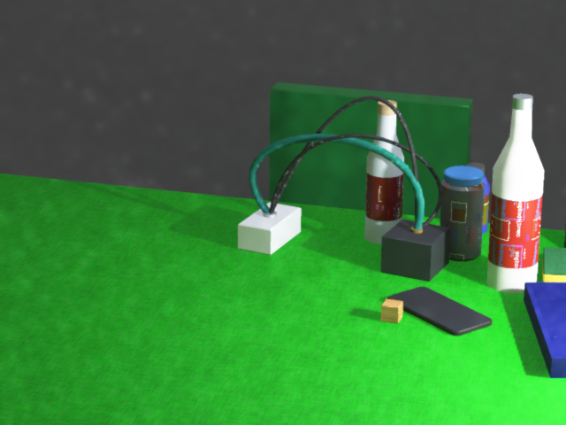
In camera coordinates, the phone at (441,311) has a depth of 2.67 m.
In camera coordinates, the bottle at (516,205) has a depth of 2.71 m.
In camera coordinates, the block at (392,311) has a depth of 2.64 m.
In camera coordinates, the jar at (463,211) has a depth of 2.84 m.
In camera coordinates, the spot at (153,172) has a depth of 5.19 m.
In camera coordinates, the spot at (31,389) has a depth of 2.43 m.
Looking through the camera, the spot at (510,142) is about 2.70 m away.
Of the spot at (179,8) and the spot at (263,163), the camera is farther from the spot at (179,8).
